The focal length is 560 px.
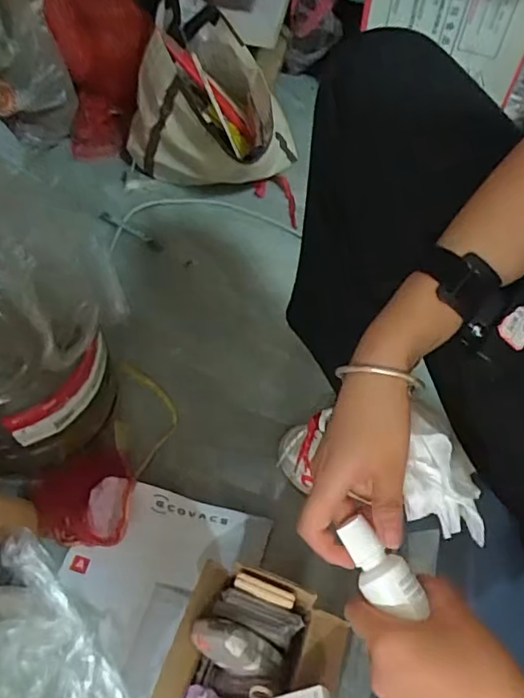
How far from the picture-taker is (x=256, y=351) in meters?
0.91

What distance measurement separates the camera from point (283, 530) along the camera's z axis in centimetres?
75.5

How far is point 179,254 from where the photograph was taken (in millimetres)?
984

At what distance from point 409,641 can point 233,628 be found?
0.29m

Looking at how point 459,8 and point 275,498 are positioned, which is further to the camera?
point 459,8

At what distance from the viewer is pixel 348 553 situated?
35.5cm

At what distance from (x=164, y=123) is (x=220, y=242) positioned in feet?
0.69

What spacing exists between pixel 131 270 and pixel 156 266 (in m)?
0.05

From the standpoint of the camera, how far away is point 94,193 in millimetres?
1023

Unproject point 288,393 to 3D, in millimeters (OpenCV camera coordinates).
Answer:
(42, 70, 869)

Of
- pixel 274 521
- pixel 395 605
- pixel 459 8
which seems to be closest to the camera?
pixel 395 605

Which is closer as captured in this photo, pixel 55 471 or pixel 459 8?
pixel 55 471

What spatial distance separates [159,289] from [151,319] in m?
0.06

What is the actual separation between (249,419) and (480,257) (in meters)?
0.54

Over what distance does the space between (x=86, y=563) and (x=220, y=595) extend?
245 mm

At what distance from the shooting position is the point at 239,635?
21.41 inches

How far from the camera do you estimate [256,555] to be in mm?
743

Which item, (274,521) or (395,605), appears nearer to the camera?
(395,605)

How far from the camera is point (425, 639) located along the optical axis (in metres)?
0.30

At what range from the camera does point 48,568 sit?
538 millimetres

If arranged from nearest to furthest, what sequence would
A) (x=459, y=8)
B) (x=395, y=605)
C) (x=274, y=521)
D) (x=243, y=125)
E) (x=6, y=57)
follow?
1. (x=395, y=605)
2. (x=274, y=521)
3. (x=6, y=57)
4. (x=243, y=125)
5. (x=459, y=8)

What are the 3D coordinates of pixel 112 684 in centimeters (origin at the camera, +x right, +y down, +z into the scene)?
(-13.9, 31.5, 52.3)

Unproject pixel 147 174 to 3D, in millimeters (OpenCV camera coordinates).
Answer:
(-206, -315, 1043)
